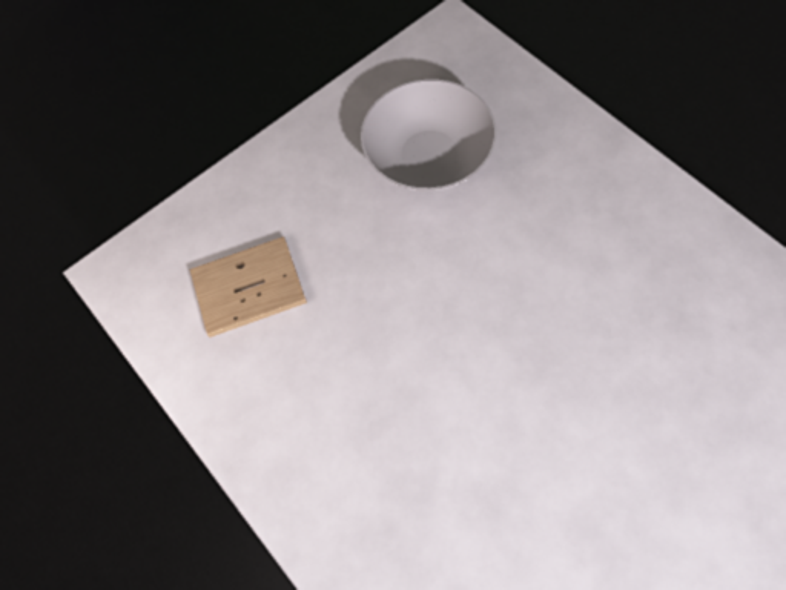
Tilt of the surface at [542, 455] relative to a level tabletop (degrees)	0
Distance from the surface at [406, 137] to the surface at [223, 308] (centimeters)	32.5
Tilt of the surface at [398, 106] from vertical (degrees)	37
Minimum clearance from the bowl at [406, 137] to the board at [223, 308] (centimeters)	13.8
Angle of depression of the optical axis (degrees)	65
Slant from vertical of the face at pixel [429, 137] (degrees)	89
